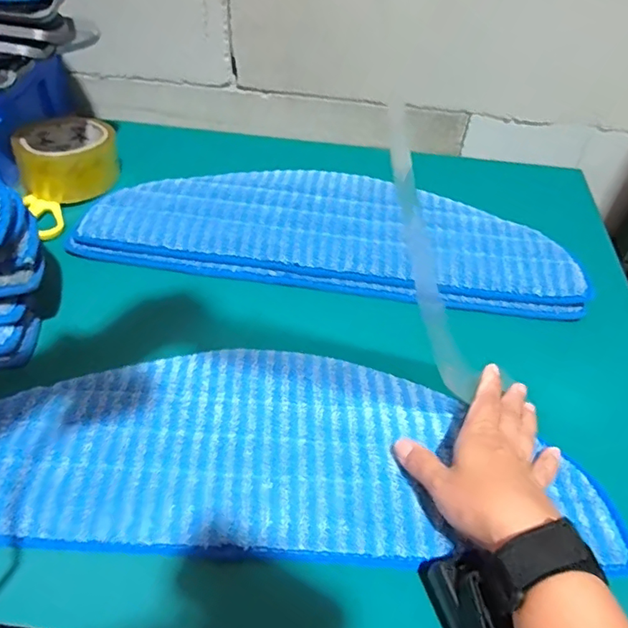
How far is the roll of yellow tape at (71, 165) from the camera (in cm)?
60.5
